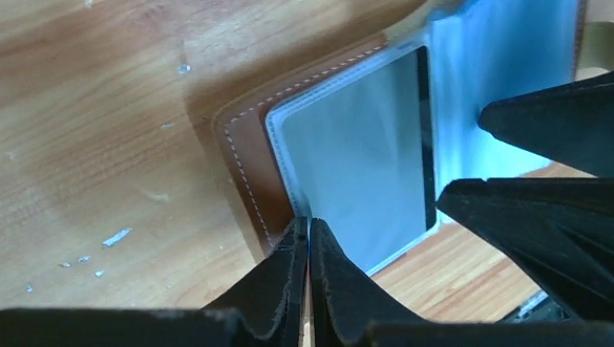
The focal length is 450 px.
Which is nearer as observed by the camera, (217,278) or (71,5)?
(71,5)

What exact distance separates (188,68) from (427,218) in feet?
0.38

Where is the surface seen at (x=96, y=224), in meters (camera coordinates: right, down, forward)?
(-0.059, 0.015, 0.128)

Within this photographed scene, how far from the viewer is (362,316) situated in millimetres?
74

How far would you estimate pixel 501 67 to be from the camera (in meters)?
0.17

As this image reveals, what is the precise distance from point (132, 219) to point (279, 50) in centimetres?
6.5

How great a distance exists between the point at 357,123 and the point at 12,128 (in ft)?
0.31

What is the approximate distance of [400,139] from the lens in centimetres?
16.0

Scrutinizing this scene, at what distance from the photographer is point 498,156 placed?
193mm

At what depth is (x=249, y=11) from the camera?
119 mm

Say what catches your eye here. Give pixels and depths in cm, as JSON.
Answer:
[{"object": "card holder", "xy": [249, 143], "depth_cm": 13.2}, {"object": "wooden table", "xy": [47, 74], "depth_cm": 10.4}]

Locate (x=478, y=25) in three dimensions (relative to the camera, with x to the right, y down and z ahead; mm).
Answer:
(58, -50, 153)

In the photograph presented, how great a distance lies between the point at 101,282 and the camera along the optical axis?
0.14 metres

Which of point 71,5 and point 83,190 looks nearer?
point 71,5

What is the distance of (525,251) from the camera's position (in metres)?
0.15

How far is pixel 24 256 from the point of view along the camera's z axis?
0.12 metres

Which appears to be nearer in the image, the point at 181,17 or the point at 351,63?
the point at 181,17
